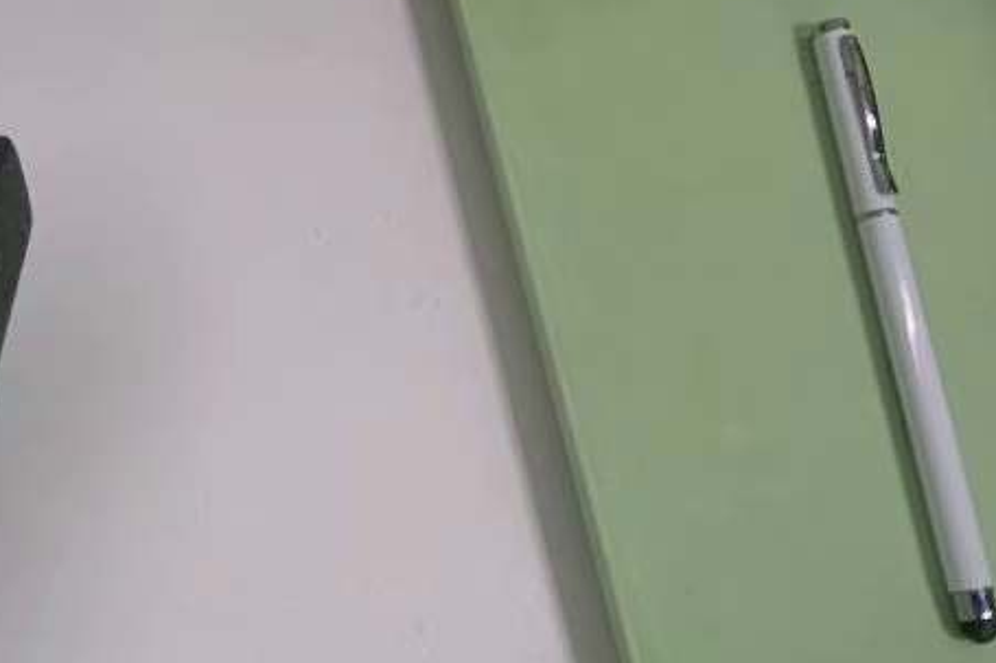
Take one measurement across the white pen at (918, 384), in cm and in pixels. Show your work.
True size ≈ 13.8 cm
Opposite edges: (831, 20), (980, 641)
Size in pixels = √((980 - 831)² + (641 - 20)²) = 639 px
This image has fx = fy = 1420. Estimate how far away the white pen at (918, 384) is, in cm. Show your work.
Distance = focal length × true size / size in pixels = 1420 × 13.8 / 639 = 30.7 cm
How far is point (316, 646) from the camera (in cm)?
27.3
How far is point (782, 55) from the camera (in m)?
0.326
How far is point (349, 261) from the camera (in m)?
0.297
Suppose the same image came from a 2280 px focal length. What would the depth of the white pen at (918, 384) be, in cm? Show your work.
Distance = focal length × true size / size in pixels = 2280 × 13.8 / 639 = 49.2 cm
